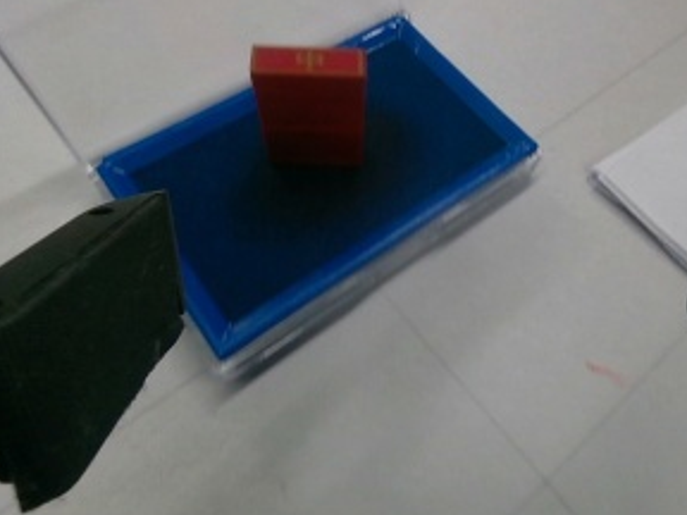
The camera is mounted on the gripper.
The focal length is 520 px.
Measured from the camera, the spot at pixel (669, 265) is 0.18 m away.
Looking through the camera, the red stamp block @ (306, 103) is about 0.16 m away.
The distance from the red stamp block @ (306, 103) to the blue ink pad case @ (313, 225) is 0.04 m.
